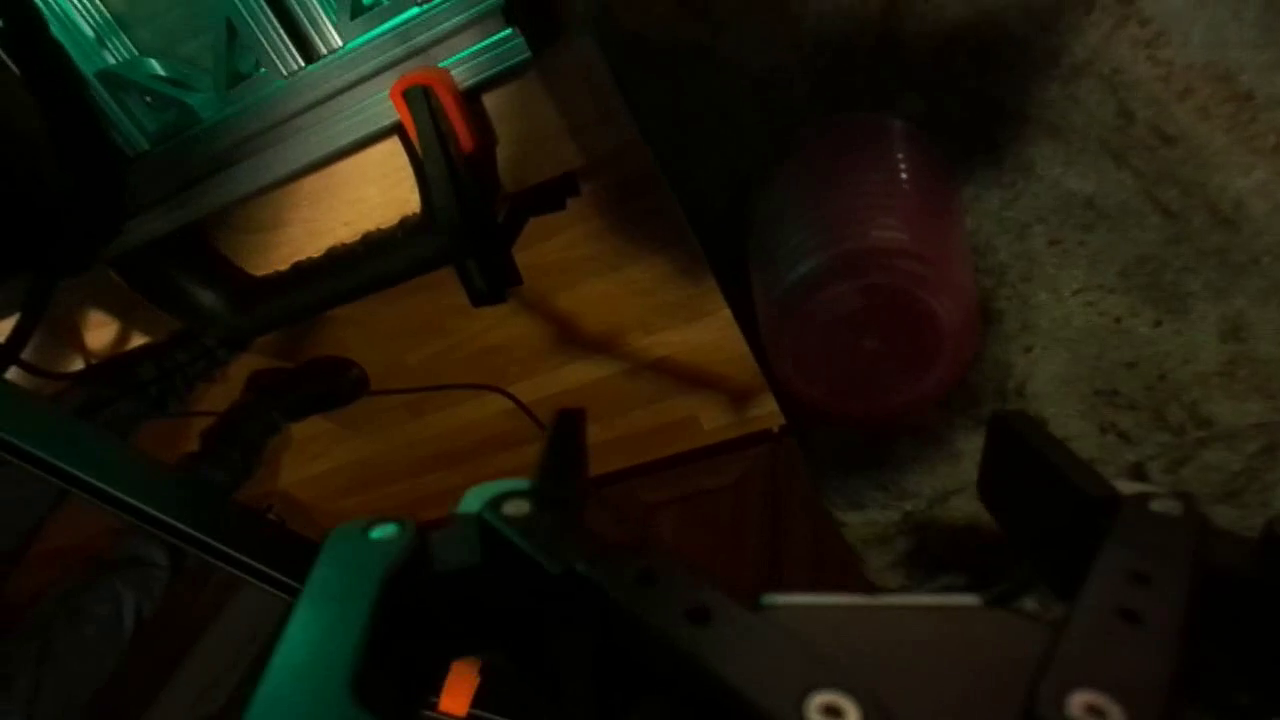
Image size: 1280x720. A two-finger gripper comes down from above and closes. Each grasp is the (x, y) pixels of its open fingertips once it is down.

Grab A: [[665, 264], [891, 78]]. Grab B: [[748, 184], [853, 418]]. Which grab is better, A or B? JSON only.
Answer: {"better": "B", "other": "misses"}

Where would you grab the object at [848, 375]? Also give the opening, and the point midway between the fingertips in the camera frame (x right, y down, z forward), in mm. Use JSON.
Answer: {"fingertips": [[726, 312], [1009, 260]], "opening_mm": 81, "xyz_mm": [64, -22, 218]}

